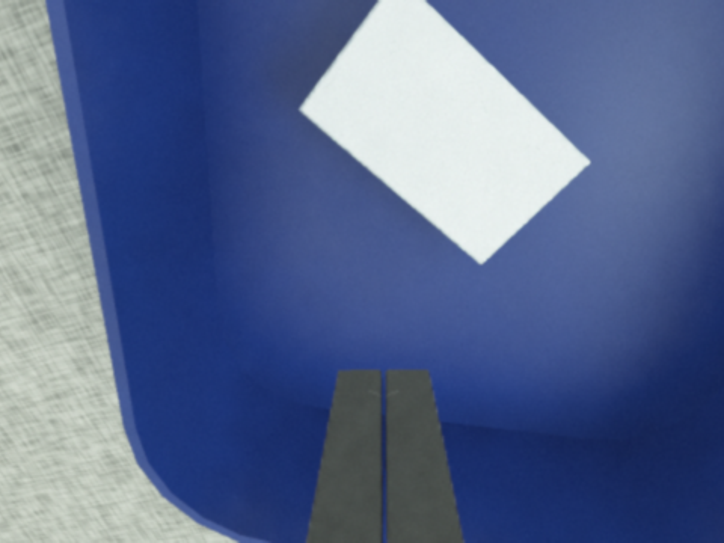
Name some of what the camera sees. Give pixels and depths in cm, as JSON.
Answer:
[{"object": "bin", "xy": [540, 355], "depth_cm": 20.1}, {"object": "box", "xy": [441, 127], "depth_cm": 14.3}]

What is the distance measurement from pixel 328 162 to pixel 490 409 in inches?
4.90

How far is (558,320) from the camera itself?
0.193 m

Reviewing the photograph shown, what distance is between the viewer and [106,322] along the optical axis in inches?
5.23

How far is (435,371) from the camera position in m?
0.209

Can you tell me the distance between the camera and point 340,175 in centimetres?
17.8

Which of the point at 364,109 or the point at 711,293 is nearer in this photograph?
the point at 364,109

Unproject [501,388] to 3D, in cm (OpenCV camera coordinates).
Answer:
(5.8, 4.9, 20.9)

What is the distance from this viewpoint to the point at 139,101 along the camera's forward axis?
0.132 m

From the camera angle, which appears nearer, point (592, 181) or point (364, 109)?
point (364, 109)

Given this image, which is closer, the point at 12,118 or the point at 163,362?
the point at 163,362

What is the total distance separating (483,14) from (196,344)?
0.148 m

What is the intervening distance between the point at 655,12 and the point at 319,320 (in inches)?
6.02

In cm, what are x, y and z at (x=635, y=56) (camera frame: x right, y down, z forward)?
(8.4, -6.6, 15.2)

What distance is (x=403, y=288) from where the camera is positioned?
19.4 cm

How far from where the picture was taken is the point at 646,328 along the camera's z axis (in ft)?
0.626

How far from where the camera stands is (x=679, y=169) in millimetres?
165

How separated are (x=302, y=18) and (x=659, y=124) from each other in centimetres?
11.8
